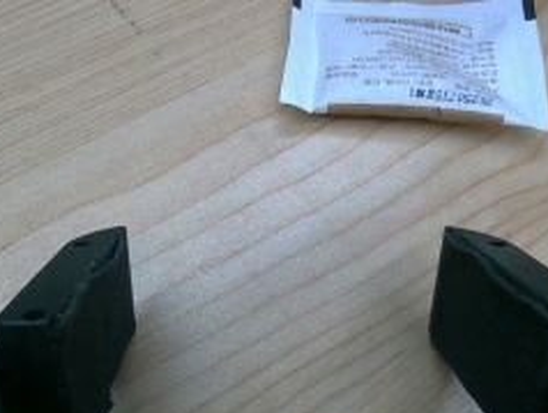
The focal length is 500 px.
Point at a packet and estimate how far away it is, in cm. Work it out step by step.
Position in the image: (436, 61)
Edge pixels: (289, 46), (542, 66)
Apparent size = sqrt((542 - 289)^2 + (66 - 46)^2) = 254 px
Actual size: about 6.6 cm
Distance from the camera = focal length * actual size / apparent size = 500 * 6.6 / 254 = 13.0 cm
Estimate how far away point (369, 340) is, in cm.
10.3
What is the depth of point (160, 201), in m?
0.117
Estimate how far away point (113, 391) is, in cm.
9.8
